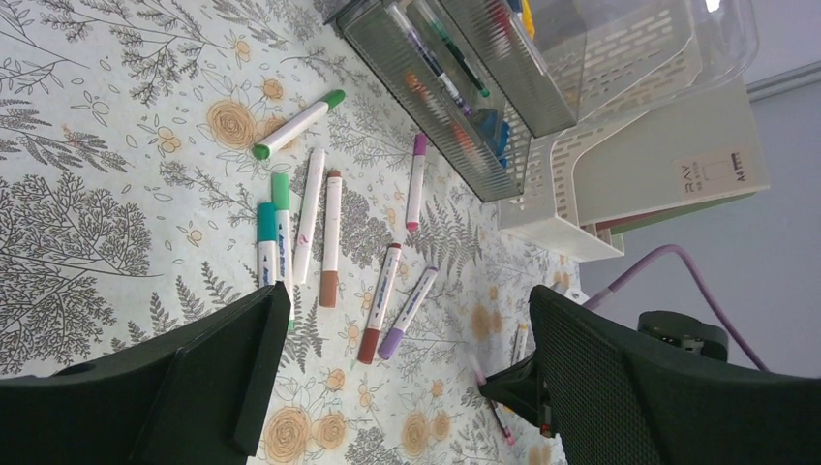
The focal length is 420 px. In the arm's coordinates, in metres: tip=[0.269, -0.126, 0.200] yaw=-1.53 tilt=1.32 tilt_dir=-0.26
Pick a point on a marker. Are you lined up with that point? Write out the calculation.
Marker: at (315, 111)
Where the gripper would land, going straight down: (185, 323)
Gap right in the image ≈ 0.075 m
Gap up in the image ≈ 0.192 m
Image right, in the arm's axes = (cos(yaw), sin(yaw)) = (cos(-1.53), sin(-1.53)) = (0.041, -0.999)
Image up, in the arm's axes = (-sin(yaw), cos(yaw)) = (0.999, 0.041)
Move = gap right × image right + gap up × image up = 0.075 × (0.041, -0.999) + 0.192 × (0.999, 0.041) = (0.195, -0.067) m
Target = tip + move = (0.269, -0.126) + (0.195, -0.067) = (0.464, -0.193) m
Length of the move = √(0.195² + (-0.067)²) = 0.206 m
Lined up (within 0.02 m)? 0.206 ≥ 0.02, so no
